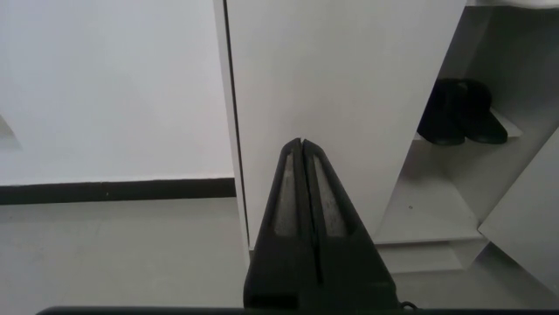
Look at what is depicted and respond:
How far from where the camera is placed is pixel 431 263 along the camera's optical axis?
0.664 meters

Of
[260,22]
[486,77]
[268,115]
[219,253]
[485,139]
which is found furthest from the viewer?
[219,253]

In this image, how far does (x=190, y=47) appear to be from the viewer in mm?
549

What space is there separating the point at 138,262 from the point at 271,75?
58.0 centimetres

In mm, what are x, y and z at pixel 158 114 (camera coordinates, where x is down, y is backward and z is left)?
(-105, -637, 266)

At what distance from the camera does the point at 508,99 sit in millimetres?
510

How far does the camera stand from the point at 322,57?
0.986 feet

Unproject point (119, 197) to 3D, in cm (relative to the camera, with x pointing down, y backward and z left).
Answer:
(9.7, -77.7, 43.2)

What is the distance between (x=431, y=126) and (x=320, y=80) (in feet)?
0.850

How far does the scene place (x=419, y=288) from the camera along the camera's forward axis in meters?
0.640

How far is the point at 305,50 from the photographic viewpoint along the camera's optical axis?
0.294m

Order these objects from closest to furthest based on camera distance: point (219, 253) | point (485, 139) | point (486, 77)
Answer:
point (485, 139) < point (486, 77) < point (219, 253)

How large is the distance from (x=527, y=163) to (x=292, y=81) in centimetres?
44.0

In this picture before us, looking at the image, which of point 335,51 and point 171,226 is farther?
point 171,226

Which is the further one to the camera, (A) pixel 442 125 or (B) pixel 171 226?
(B) pixel 171 226

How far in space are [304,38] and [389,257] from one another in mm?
569

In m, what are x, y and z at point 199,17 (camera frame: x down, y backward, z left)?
(-0.259, -0.517, 0.143)

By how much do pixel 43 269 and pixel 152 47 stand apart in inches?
22.15

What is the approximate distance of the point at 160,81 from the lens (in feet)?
1.935

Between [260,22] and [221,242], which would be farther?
[221,242]

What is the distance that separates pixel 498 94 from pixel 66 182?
1002 mm

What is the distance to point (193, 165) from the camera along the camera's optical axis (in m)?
0.735

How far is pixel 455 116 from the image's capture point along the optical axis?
496 mm
